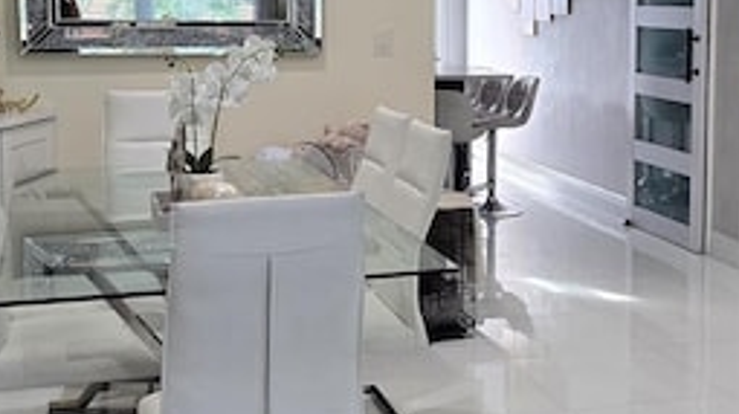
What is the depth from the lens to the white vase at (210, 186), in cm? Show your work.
Edge pixels: (175, 190), (237, 189)
Real span across the view ≈ 17.9 cm
Span in the image = √((237 - 175)² + (190 - 189)²) = 62 px
Focal length ≈ 1210 px
Depth = focal length × real span / span in the image = 1210 × 17.9 / 62 = 349.3 cm
